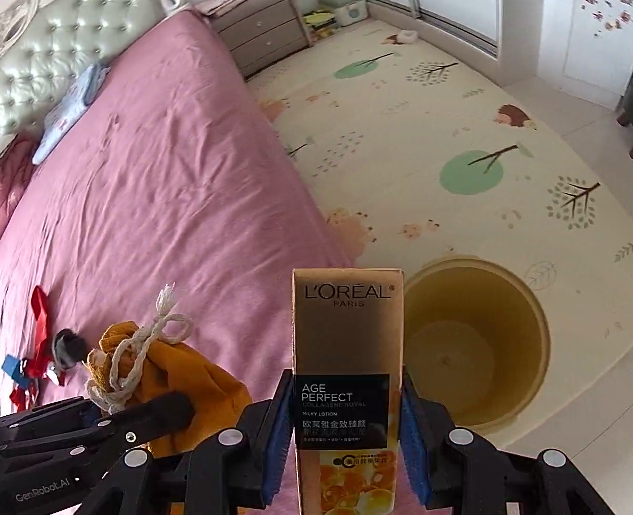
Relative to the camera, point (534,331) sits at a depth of 17.2 in.
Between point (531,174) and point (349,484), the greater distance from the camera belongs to point (531,174).
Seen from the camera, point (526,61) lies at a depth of 35.3 in.
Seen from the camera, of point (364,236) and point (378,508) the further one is point (364,236).
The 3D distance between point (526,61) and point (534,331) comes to 44.6 in.
